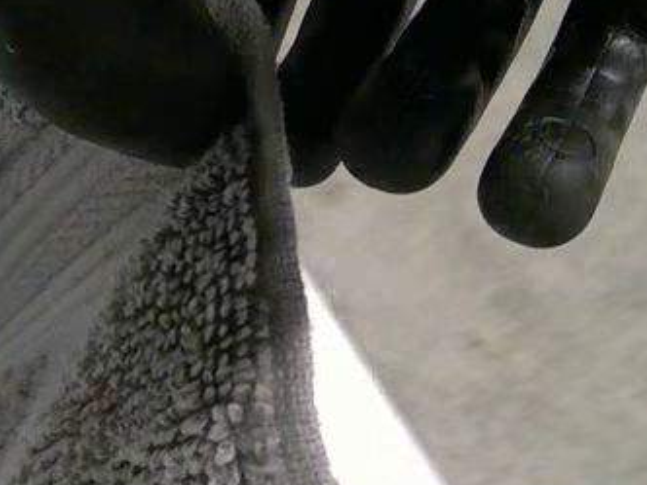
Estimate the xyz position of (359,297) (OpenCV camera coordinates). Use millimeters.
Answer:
(35, 54, 768)

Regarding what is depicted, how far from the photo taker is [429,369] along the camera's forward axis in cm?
75.1

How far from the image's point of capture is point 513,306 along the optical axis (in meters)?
0.715

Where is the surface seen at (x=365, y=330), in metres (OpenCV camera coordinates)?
(0.041, 0.088, 0.770)

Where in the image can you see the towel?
[71,435]

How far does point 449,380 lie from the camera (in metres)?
0.746

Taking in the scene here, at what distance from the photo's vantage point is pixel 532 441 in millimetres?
725

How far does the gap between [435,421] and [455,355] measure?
0.233 ft

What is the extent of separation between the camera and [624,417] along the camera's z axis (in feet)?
2.272

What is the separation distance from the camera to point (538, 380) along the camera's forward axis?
71.6 cm

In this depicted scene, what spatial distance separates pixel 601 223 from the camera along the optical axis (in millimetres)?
679

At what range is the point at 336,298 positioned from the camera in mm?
776
